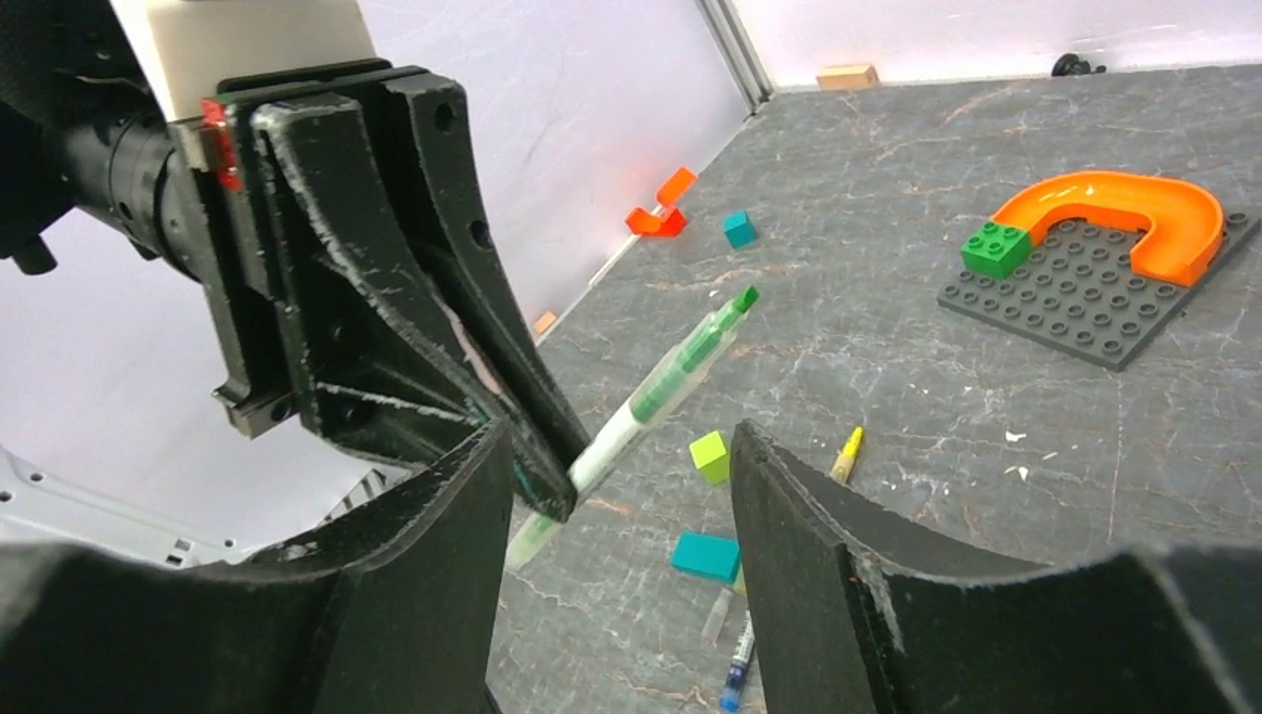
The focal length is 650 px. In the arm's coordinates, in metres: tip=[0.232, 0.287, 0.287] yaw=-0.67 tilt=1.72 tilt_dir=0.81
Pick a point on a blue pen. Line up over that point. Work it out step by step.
Blue pen: at (738, 673)
Spot straight below the gripper: (633, 444)
Offset right in the image ~ -0.086 m, after correcting for the viewing angle (in raw pixels, the point is right of the landing spot)
Offset up in the image ~ 0.061 m, after correcting for the viewing angle (in raw pixels, the point is below the landing spot)
Image right, in the arm's axes = (cos(yaw), sin(yaw)) = (cos(-0.67), sin(-0.67)) = (0.784, -0.621)
Image up, in the arm's axes = (-sin(yaw), cos(yaw)) = (0.621, 0.784)
Move = offset right * image right + offset up * image up = -0.086 * (0.784, -0.621) + 0.061 * (0.621, 0.784) = (-0.030, 0.101) m
Target = tip + move = (0.232, 0.287) + (-0.030, 0.101) = (0.202, 0.388) m
Distance to move = sqrt((-0.030)**2 + 0.101**2) = 0.105 m
Lined up to begin with (within 0.02 m)? 0.105 >= 0.02, so no
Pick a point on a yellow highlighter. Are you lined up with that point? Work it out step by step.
Yellow highlighter: at (847, 454)
Spot straight below the gripper: (633, 444)
Offset right in the image ~ 0.013 m
Offset up in the image ~ 0.180 m
Image right, in the arm's axes = (cos(yaw), sin(yaw)) = (cos(-0.67), sin(-0.67)) = (0.784, -0.621)
Image up, in the arm's axes = (-sin(yaw), cos(yaw)) = (0.621, 0.784)
Move = offset right * image right + offset up * image up = 0.013 * (0.784, -0.621) + 0.180 * (0.621, 0.784) = (0.122, 0.133) m
Target = tip + move = (0.232, 0.287) + (0.122, 0.133) = (0.354, 0.420) m
Distance to move = sqrt(0.122**2 + 0.133**2) = 0.180 m
Lined up (within 0.02 m)? 0.180 >= 0.02, so no
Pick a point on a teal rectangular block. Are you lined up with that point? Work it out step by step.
Teal rectangular block: at (707, 554)
Spot straight below the gripper: (633, 444)
Offset right in the image ~ -0.094 m, after correcting for the viewing angle (in raw pixels, the point is right of the landing spot)
Offset up in the image ~ 0.138 m, after correcting for the viewing angle (in raw pixels, the point is below the landing spot)
Image right, in the arm's axes = (cos(yaw), sin(yaw)) = (cos(-0.67), sin(-0.67)) = (0.784, -0.621)
Image up, in the arm's axes = (-sin(yaw), cos(yaw)) = (0.621, 0.784)
Move = offset right * image right + offset up * image up = -0.094 * (0.784, -0.621) + 0.138 * (0.621, 0.784) = (0.012, 0.167) m
Target = tip + move = (0.232, 0.287) + (0.012, 0.167) = (0.244, 0.454) m
Distance to move = sqrt(0.012**2 + 0.167**2) = 0.167 m
Lined up (within 0.02 m)? 0.167 >= 0.02, so no
